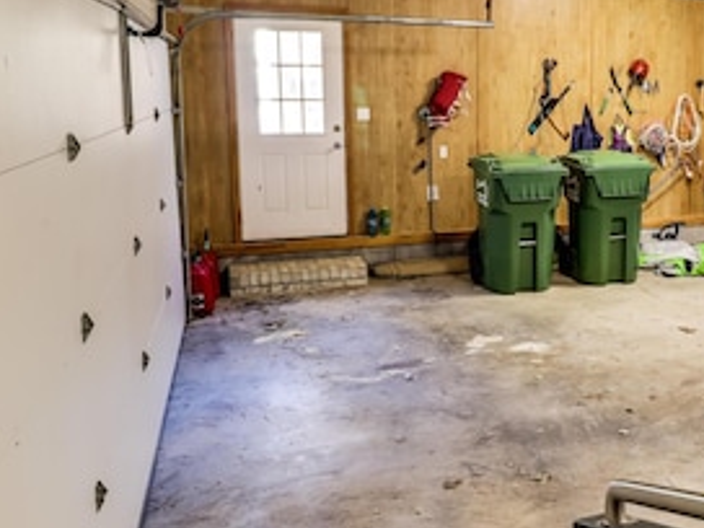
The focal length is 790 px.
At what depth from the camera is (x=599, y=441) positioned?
11.8ft

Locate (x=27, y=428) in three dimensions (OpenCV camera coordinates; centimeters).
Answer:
(-64, 33, 185)

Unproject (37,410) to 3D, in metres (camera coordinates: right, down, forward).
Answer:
(-0.65, 0.31, 1.94)

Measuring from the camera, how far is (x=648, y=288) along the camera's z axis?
6120mm

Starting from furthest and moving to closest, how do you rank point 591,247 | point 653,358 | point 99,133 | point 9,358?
point 591,247 → point 653,358 → point 99,133 → point 9,358

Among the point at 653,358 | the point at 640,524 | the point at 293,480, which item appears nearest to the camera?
the point at 640,524

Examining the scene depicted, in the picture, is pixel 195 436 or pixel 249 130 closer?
pixel 195 436

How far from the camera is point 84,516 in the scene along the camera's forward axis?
232 cm

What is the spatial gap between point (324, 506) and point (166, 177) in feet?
8.16

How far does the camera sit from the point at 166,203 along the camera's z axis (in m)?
5.02

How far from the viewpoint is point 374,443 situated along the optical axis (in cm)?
379

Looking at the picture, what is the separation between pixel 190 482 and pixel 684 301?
12.7 ft

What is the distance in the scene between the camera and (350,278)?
660 centimetres

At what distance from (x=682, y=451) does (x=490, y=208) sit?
3.06 m

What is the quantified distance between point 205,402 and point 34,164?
8.46 feet

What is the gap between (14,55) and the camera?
190 centimetres

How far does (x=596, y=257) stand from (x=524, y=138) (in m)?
1.47

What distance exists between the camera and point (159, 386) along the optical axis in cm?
410

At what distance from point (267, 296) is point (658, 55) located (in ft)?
14.3

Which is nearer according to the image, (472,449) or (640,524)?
(640,524)

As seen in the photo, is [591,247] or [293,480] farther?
[591,247]

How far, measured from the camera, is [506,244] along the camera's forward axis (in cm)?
610

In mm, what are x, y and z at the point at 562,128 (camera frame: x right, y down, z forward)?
(1998, -1287, 7162)
